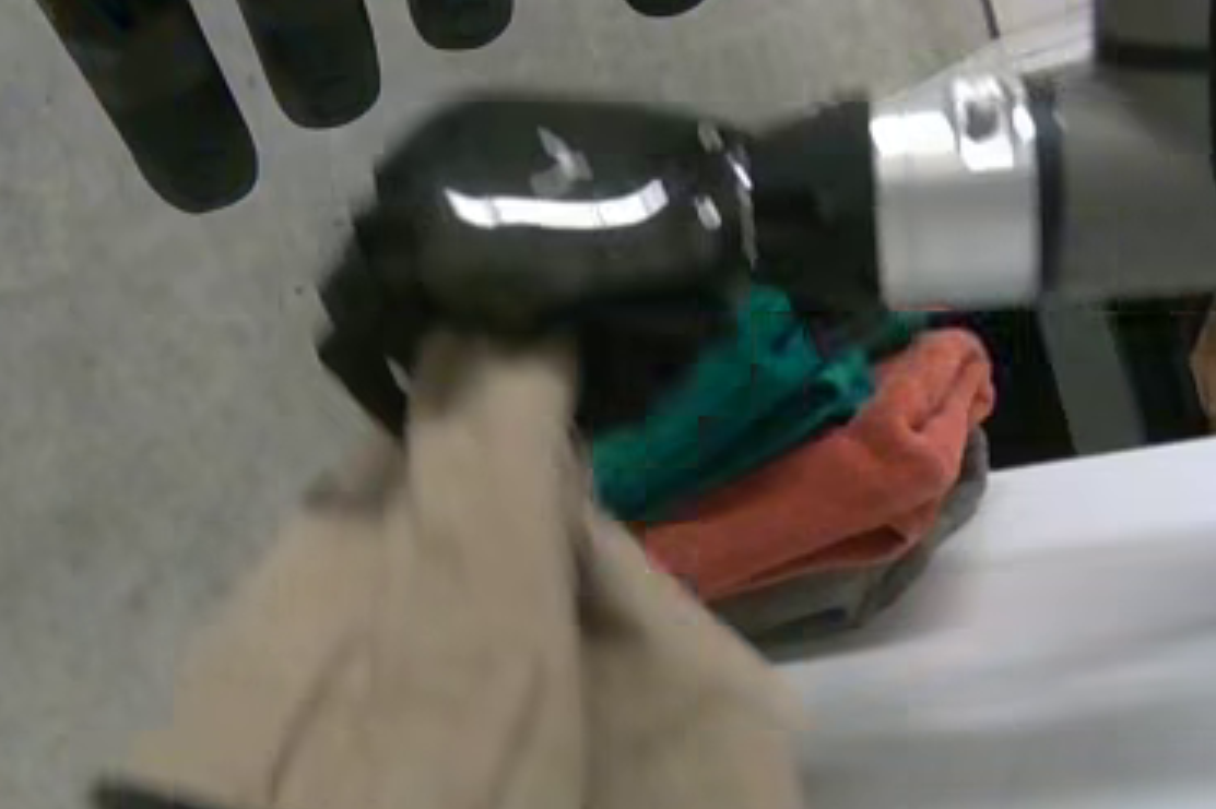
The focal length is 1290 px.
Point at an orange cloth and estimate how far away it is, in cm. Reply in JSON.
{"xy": [853, 499], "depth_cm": 58.4}
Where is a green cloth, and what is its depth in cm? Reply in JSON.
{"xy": [768, 388], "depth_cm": 57.3}
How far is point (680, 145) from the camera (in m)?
0.374
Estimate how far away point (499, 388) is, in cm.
35.6
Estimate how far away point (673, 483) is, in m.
0.616
